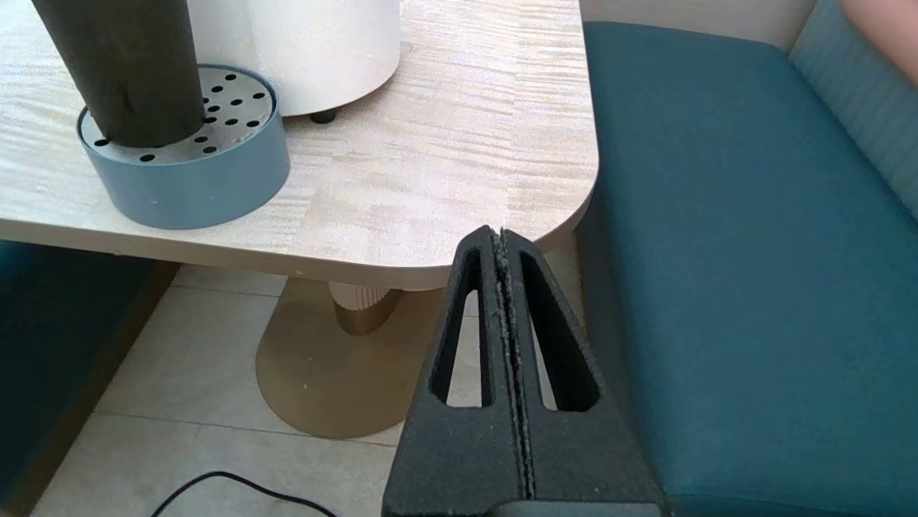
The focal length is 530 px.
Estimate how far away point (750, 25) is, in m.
1.290
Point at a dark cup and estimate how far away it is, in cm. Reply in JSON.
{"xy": [118, 53], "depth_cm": 27.2}
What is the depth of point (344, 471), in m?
0.982
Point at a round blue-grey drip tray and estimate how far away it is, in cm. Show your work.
Pixel: (188, 178)
Edge pixels: (104, 186), (281, 117)
Size in pixels = sqrt((281 - 104)**2 + (186 - 117)**2) = 190 px
Actual size ~ 11.4 cm
Depth = focal length * actual size / size in pixels = 530 * 11.4 / 190 = 31.8 cm
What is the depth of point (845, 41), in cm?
109.4
